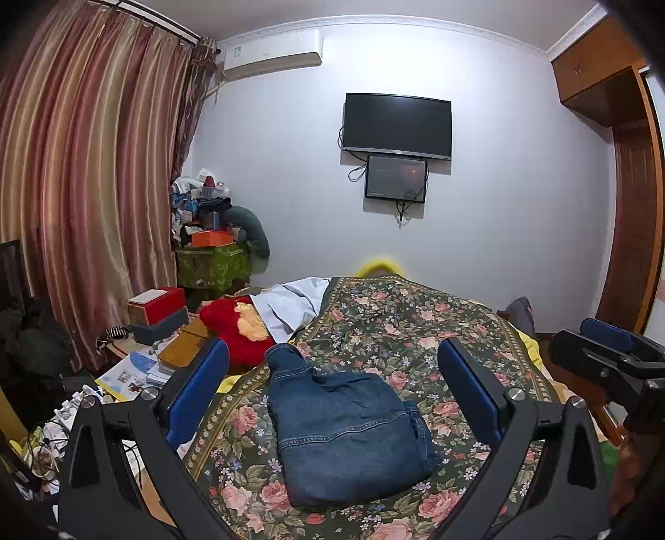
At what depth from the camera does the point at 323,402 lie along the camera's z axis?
0.407 m

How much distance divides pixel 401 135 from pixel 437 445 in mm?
1704

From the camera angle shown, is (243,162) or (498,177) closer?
(498,177)

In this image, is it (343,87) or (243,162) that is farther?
(243,162)

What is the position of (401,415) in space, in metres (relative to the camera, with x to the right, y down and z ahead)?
(0.116, 0.251, 0.368)

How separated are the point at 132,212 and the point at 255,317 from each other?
1.377m

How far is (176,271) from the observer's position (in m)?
1.622

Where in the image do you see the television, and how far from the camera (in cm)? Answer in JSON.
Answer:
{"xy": [396, 124], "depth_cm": 150.3}

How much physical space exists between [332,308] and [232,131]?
178.4cm

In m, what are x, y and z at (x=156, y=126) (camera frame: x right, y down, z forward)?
(-1.303, -1.040, 1.330)

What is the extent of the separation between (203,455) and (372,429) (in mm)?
310

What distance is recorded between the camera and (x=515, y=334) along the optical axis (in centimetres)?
70.7

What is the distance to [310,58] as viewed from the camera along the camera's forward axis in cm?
146.2

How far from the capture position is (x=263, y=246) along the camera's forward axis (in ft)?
6.146

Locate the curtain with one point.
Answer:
(83, 199)

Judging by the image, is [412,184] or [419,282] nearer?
[412,184]

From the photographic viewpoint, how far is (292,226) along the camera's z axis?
1.883 metres

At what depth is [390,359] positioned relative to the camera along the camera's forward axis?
0.641 meters

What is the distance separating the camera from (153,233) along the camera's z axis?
1463 mm
